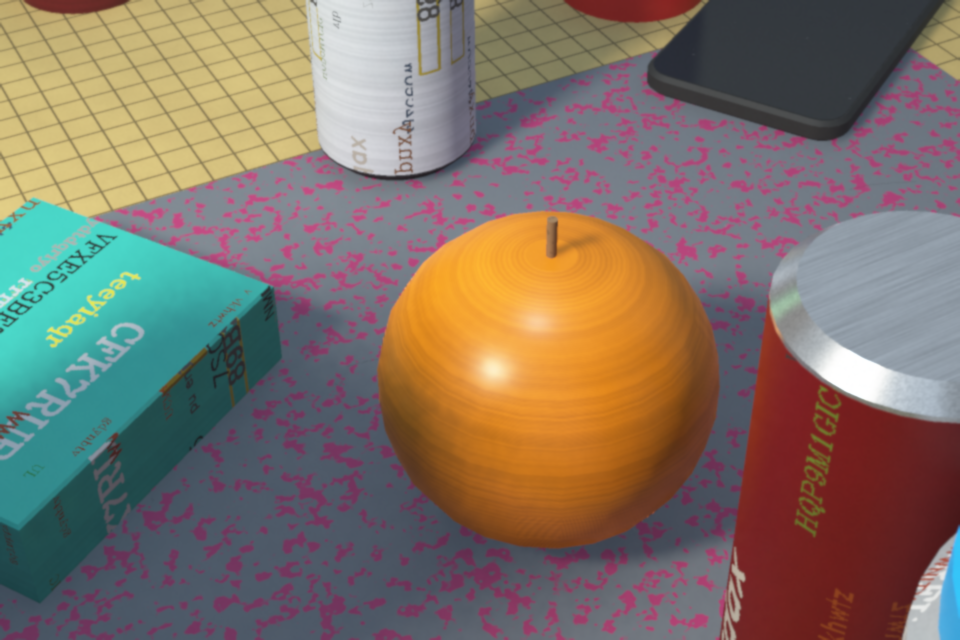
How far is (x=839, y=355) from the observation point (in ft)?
0.834

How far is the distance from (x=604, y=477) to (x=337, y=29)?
192 mm

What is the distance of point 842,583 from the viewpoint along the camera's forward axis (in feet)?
0.911

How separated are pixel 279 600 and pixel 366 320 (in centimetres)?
10.6

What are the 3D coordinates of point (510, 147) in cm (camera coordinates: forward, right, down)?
(53.3, 1.0, -5.8)

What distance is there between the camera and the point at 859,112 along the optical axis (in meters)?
0.542

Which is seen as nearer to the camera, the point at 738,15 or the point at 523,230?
the point at 523,230

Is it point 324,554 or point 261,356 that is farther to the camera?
point 261,356

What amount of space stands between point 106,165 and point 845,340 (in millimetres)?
334

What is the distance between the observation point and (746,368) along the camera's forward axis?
0.448m

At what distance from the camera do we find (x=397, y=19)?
1.562ft

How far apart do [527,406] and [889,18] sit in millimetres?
300

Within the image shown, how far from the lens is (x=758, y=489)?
0.939 feet

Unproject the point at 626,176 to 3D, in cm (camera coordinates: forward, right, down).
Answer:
(52.0, 4.8, -4.7)

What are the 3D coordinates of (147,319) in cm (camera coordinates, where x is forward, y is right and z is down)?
(42.3, -8.9, 0.0)

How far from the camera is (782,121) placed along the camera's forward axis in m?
0.536

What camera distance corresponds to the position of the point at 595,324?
13.87 inches

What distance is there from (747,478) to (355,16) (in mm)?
237

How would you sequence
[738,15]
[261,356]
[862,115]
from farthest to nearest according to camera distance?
[738,15] > [862,115] > [261,356]

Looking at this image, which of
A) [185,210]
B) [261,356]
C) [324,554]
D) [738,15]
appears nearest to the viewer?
[324,554]

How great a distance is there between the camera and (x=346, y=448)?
0.425 metres
